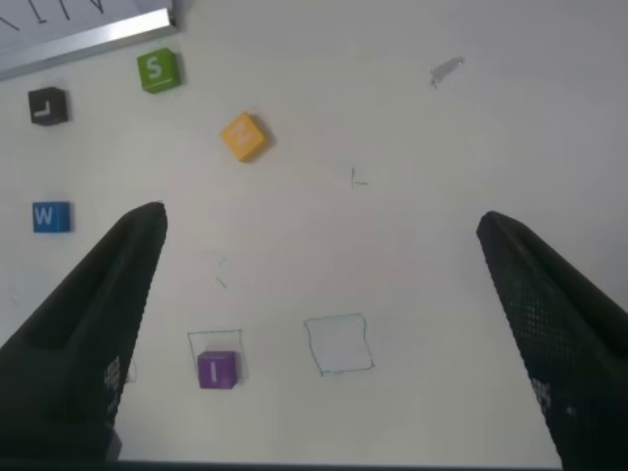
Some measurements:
The depth of the spot at pixel (186, 374) minus the depth of the spot at pixel (520, 67) comes out to 58 millimeters.
Looking through the camera, the spot at pixel (192, 52) is about 367 millimeters away.
Seen from the camera, the spot at pixel (234, 440) lies at a depth of 377 millimeters.
